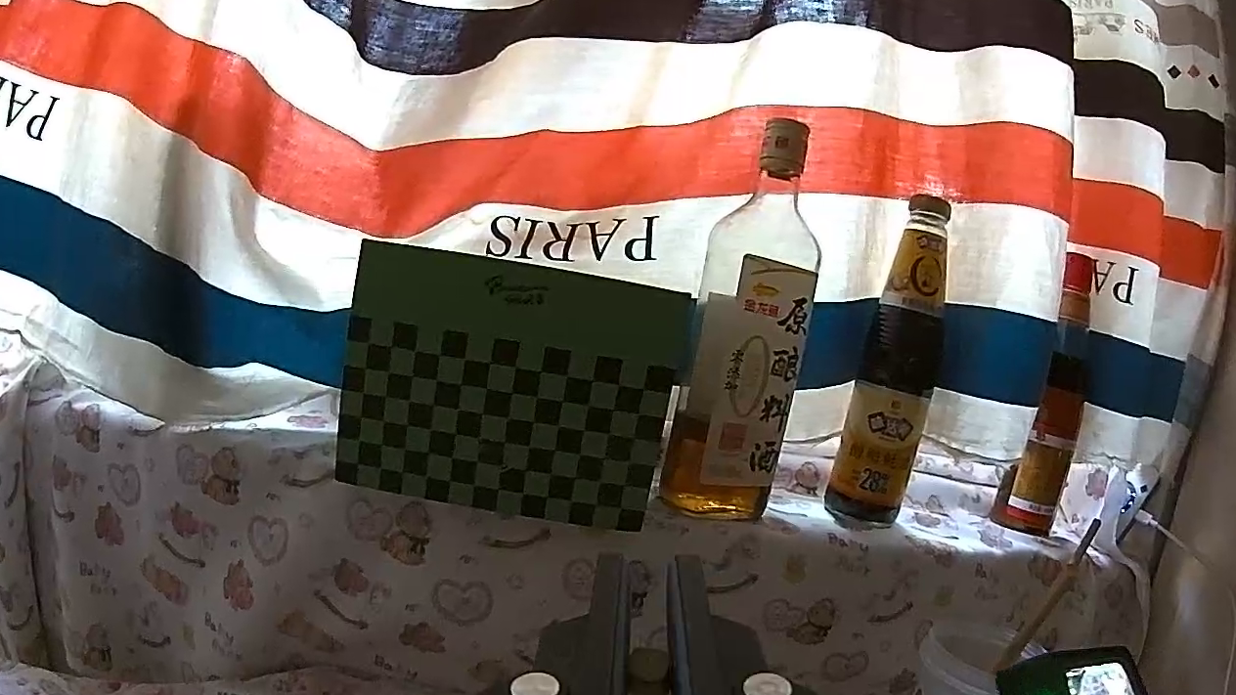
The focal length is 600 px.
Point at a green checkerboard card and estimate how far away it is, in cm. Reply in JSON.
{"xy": [509, 387], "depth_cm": 29.8}
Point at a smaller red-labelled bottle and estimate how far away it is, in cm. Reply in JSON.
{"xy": [1032, 489], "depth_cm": 43.8}
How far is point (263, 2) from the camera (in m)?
0.26
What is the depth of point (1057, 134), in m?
0.32
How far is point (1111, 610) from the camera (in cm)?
41.9
